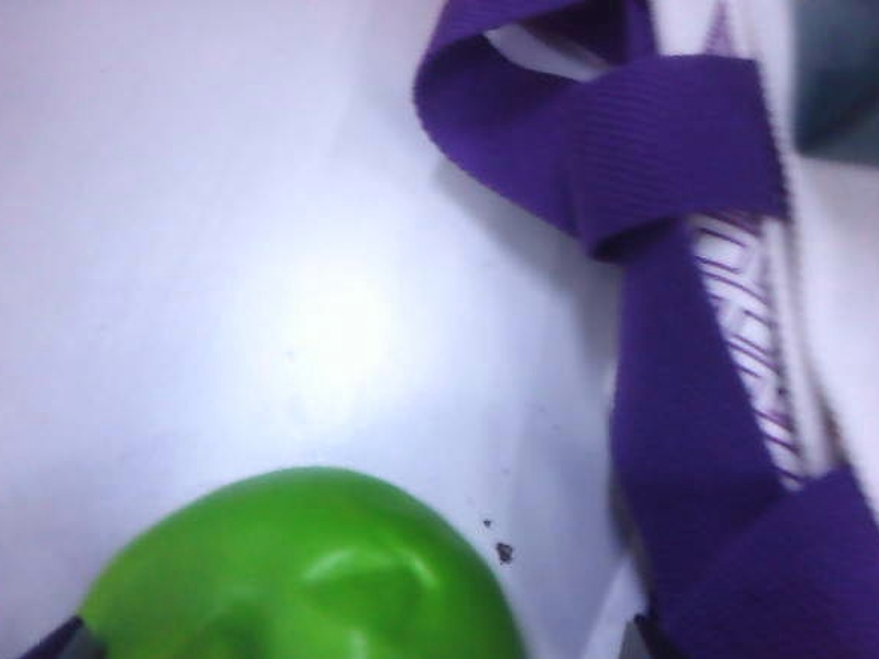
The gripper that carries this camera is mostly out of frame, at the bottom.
<question>how far left or right do the fingers have to go to be in line with the purple strap near (776, 584)</question>
<answer>right by 0.067 m</answer>
<question>I need the approach-axis distance from the fingertips to the purple strap near (776, 584).</question>
<answer>0.017 m</answer>
